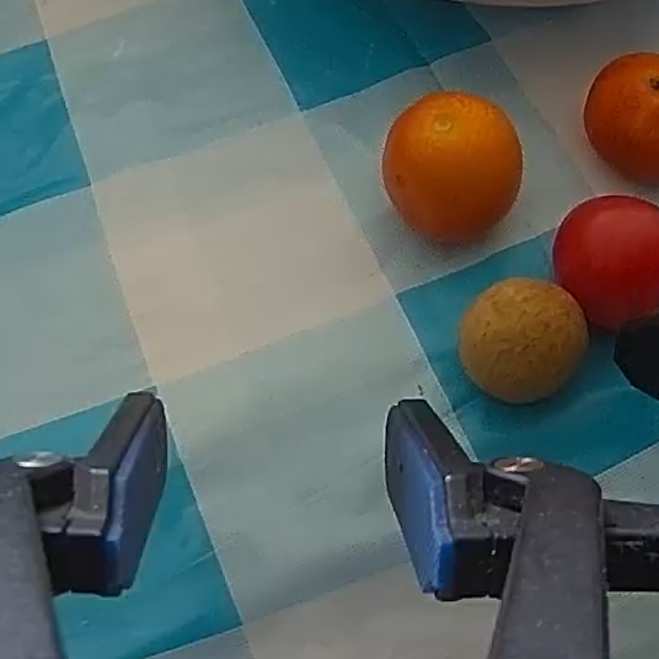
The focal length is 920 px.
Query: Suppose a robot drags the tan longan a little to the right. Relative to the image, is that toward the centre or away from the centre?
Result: away from the centre
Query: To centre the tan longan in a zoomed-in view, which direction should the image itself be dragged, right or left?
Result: left
